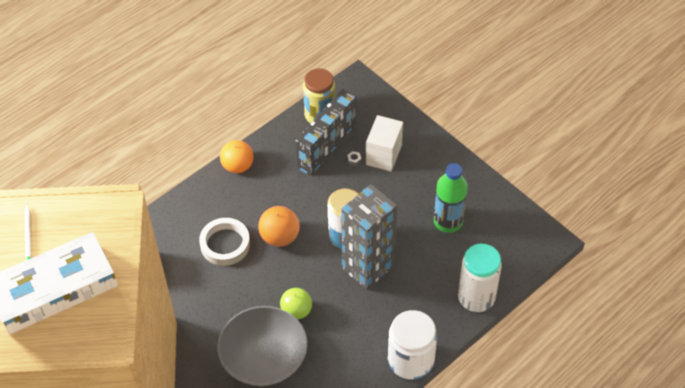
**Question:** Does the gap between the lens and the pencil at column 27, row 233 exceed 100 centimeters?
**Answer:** yep

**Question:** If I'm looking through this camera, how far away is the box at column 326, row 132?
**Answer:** It's about 243 centimeters away.

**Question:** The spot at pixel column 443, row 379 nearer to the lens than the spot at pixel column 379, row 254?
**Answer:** nope

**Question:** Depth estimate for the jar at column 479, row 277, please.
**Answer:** 218 centimeters, roughly.

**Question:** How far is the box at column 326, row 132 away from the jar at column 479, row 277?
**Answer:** Estimated: 47 centimeters.

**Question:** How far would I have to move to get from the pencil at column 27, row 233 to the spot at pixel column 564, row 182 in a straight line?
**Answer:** Around 208 centimeters.

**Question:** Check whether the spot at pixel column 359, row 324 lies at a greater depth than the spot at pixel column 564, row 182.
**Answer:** nope

